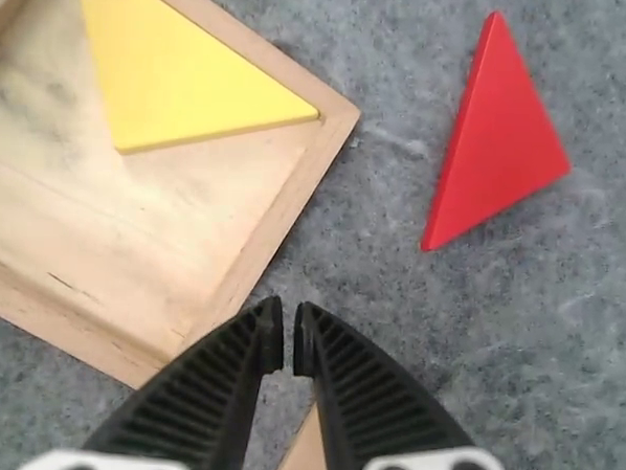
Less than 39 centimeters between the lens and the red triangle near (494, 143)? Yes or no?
yes
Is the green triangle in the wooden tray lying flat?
The triangle in the tray is yellow, not green.
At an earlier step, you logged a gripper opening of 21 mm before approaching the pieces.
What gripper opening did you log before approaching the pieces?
21 mm
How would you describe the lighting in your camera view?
Bright and fairly even
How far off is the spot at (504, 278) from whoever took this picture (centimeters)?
The depth is 19.1 centimeters.
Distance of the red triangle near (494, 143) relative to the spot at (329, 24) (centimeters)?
About 7.7 centimeters.
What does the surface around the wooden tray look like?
Mottled grey
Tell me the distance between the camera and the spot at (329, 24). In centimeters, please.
Approximately 17.8 centimeters.
